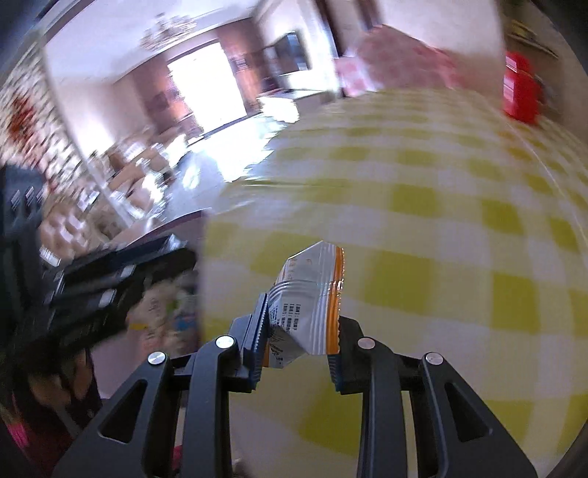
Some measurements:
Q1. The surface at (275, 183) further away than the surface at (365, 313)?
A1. yes

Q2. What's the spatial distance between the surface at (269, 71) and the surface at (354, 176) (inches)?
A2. around 200.2 in

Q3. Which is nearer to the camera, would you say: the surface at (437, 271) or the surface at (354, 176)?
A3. the surface at (437, 271)

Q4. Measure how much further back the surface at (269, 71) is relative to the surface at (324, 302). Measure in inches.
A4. around 146.0 in

